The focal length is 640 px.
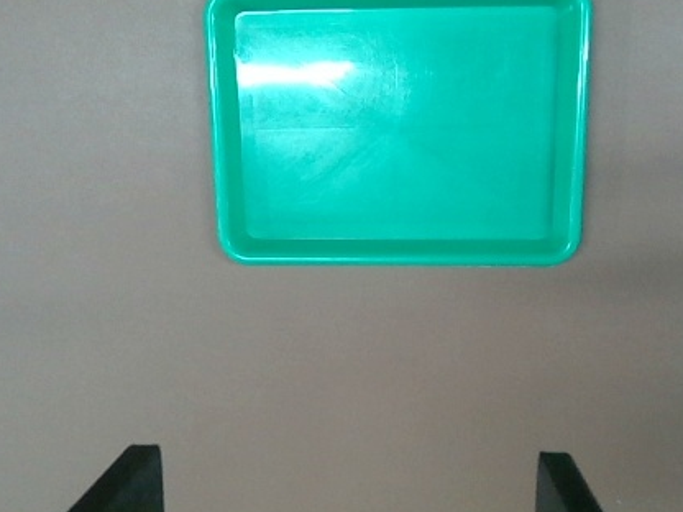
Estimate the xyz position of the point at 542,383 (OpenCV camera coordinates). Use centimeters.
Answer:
(20.3, 12.8, 62.9)

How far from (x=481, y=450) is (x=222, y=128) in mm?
412

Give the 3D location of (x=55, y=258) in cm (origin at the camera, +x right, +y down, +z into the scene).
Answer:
(-28.6, 0.2, 66.1)

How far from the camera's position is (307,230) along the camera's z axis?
0.623 meters

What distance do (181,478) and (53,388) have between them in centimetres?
16.5

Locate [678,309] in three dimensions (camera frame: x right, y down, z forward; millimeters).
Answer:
(329, 52, 596)

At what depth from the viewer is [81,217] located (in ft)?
2.125

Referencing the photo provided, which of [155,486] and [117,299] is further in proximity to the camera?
[117,299]

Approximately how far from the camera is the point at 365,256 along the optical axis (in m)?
0.601

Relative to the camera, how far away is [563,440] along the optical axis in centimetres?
64.0

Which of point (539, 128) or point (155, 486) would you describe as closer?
point (155, 486)

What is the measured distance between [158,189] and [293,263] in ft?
0.497

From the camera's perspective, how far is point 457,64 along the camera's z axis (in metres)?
0.570

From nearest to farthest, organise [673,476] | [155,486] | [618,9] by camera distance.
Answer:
1. [155,486]
2. [618,9]
3. [673,476]

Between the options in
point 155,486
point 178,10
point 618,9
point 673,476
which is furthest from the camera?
point 673,476

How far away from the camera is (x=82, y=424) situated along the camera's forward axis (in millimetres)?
701

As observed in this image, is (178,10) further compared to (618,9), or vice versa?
(178,10)

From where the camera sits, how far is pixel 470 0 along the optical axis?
21.65 inches

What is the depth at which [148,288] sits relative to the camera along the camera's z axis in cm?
65.6

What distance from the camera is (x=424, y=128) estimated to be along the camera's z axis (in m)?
0.587

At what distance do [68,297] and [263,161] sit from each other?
0.250 m

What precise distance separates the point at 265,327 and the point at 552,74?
36.8 cm

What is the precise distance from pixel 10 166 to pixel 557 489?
64.7cm
